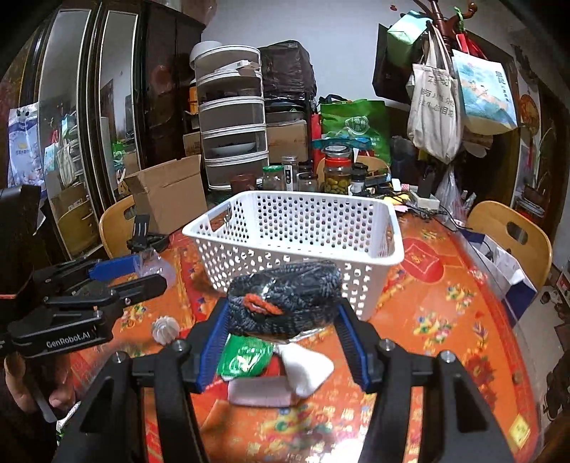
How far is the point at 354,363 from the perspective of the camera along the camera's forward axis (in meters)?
0.074

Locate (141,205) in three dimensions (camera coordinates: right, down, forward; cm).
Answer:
(-40.8, -11.3, 53.2)

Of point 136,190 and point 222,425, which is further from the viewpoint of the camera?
point 136,190

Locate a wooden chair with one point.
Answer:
(513, 232)

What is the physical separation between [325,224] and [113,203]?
93.1 cm

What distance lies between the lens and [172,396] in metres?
0.047

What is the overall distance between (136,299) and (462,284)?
0.509 meters

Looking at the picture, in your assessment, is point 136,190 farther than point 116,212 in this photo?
No

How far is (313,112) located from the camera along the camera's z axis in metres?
1.089

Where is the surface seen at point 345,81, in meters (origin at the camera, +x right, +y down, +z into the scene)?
(0.415, -1.085, 1.107)

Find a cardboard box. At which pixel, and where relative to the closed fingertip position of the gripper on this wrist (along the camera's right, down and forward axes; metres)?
(171, 192), offset (-0.325, -0.188, 0.435)

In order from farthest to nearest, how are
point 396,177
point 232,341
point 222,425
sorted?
point 396,177, point 232,341, point 222,425

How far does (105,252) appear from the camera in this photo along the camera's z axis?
0.758 meters

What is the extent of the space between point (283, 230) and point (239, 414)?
0.367 meters

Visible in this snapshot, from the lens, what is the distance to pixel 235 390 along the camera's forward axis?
0.638 ft

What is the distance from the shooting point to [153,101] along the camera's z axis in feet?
2.736

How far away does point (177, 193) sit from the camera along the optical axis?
0.588 metres

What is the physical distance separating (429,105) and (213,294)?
3.195ft

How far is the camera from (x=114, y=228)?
0.586 metres
